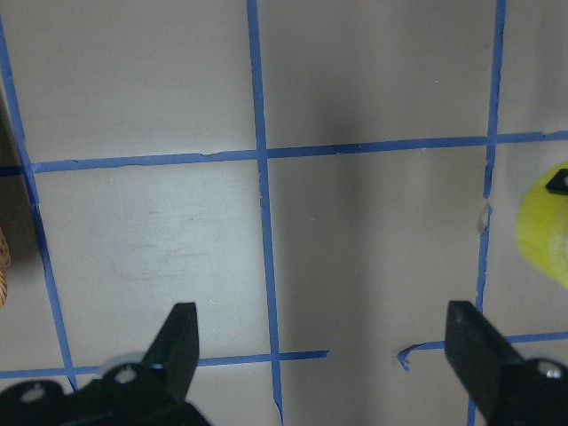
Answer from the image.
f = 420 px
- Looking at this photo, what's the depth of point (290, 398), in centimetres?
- It's 49.7 cm away.
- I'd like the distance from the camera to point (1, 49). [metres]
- Point (1, 49) sits about 0.388 m away.
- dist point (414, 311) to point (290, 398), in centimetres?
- Just about 18.1 cm.
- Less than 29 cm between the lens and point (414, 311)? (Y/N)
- N.
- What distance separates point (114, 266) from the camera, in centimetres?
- About 44.7 cm.
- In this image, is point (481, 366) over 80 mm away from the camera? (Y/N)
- Y.
